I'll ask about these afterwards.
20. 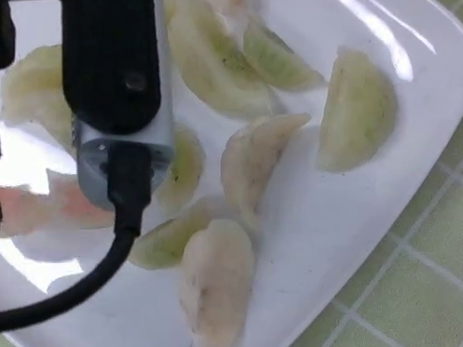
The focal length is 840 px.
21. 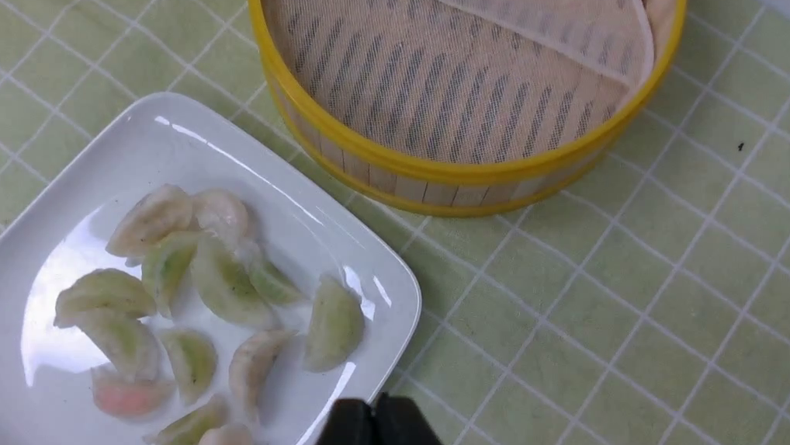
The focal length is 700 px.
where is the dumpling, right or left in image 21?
Left

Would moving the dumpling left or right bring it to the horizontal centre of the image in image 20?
Left

